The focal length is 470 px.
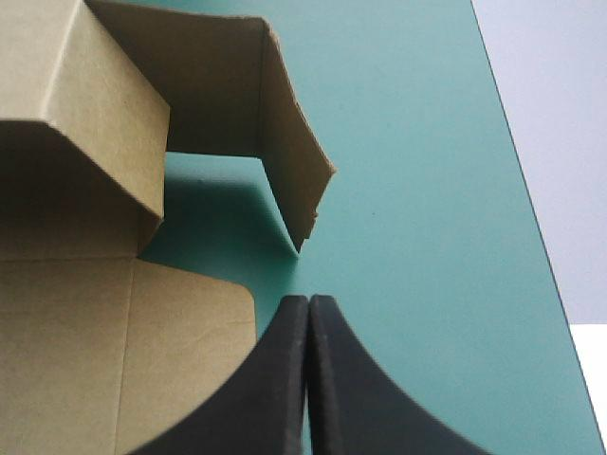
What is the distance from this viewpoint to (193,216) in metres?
0.428

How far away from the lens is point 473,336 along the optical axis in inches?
15.72

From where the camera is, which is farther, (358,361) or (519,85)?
(519,85)

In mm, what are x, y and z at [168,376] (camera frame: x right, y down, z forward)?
(-100, 128, 352)

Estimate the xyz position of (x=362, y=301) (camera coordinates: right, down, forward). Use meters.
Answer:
(0.052, 0.083, 0.403)

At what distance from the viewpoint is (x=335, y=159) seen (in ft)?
1.581

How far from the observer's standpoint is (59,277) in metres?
0.380

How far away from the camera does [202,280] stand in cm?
39.6

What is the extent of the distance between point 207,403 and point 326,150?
1.396 feet

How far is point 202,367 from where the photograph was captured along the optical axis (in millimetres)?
359

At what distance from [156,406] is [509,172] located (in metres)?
0.405

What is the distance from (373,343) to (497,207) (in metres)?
0.199

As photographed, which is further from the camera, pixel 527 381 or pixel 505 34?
pixel 505 34

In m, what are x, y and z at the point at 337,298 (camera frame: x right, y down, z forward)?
(0.030, 0.080, 0.402)

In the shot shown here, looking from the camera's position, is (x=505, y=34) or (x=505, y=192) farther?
(x=505, y=34)

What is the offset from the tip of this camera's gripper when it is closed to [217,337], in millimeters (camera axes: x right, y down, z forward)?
(-68, 73, 249)

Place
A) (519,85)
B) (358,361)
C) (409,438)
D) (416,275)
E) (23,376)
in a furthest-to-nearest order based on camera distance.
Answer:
(519,85)
(416,275)
(23,376)
(358,361)
(409,438)

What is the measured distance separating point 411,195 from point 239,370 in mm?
406

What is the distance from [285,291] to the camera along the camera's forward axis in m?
0.400

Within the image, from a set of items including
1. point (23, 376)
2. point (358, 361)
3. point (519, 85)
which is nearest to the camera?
point (358, 361)

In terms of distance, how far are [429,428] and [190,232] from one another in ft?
1.220

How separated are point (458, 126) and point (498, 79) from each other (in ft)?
0.357

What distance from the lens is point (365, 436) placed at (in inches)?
2.49

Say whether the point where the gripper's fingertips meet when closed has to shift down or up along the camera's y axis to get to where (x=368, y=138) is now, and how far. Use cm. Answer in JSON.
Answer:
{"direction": "up", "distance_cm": 10.4}

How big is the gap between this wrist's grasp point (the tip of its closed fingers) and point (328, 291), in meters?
0.286

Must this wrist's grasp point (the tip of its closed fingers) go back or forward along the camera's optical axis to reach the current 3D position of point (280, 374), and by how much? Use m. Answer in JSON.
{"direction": "back", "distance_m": 0.041}

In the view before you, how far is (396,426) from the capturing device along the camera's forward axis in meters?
0.067
